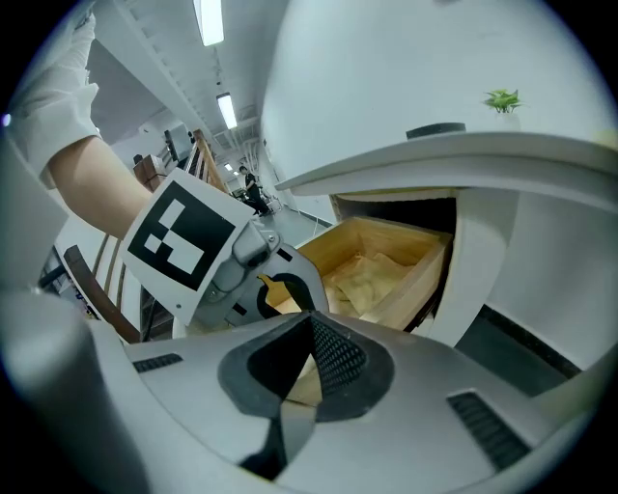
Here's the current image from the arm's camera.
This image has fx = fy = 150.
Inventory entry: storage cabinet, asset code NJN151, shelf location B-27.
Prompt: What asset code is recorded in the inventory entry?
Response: NJN151

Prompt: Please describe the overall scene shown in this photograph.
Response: A wide-angle view from a gripper shows an open wooden drawer with pale fabric-like material inside, set beneath a white surface. On the left, a person's arm extends towards a device bearing a black-and-white square marker. A long room with ceiling lights and a person in dark clothing is visible in the background.

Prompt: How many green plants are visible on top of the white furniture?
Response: There is one green plant.

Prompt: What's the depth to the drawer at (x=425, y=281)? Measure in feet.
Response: about 0.5 ft

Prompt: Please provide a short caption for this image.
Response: Gripper view of an open wooden drawer

